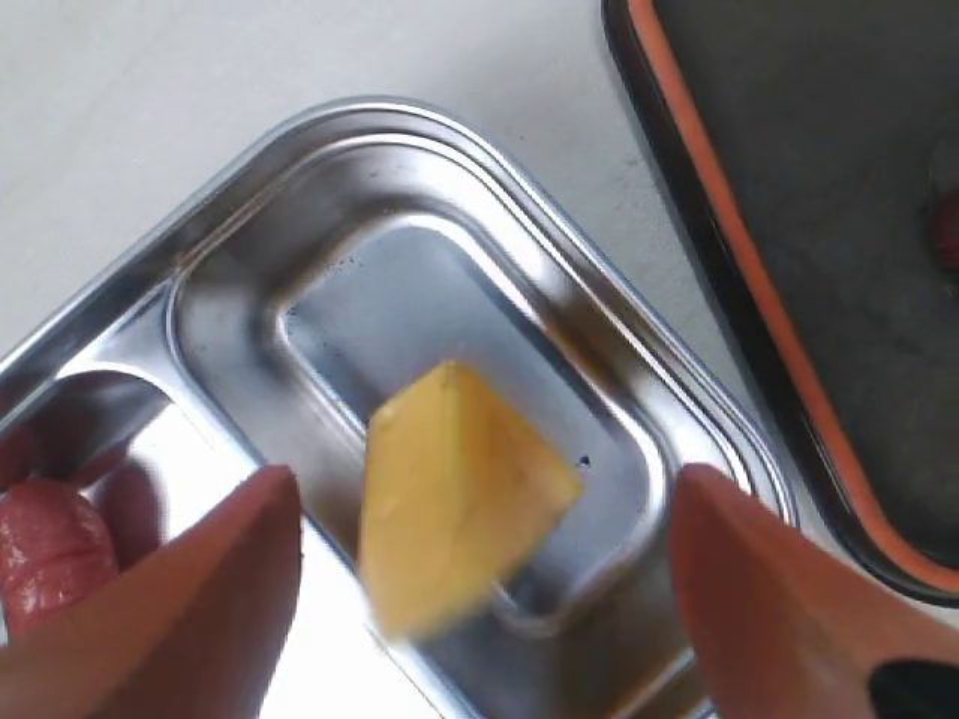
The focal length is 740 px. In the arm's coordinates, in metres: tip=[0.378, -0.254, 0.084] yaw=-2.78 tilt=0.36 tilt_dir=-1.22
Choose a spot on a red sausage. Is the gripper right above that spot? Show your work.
Red sausage: at (57, 554)
Going straight down, the gripper lands at: (481, 438)
Offset right in the image ≈ -0.108 m
Offset up in the image ≈ -0.026 m
Image right, in the arm's axes = (cos(yaw), sin(yaw)) = (cos(-2.78), sin(-2.78)) = (-0.935, -0.354)
Image up, in the arm's axes = (-sin(yaw), cos(yaw)) = (0.354, -0.935)
Move = offset right × image right + offset up × image up = -0.108 × (-0.935, -0.354) + (-0.026) × (0.354, -0.935) = (0.092, 0.063) m
New position = tip + move = (0.378, -0.254) + (0.092, 0.063) = (0.470, -0.191) m
Distance to move = √(0.092² + 0.063²) = 0.112 m
Lined up (within 0.02 m)? 0.112 ≥ 0.02, so no
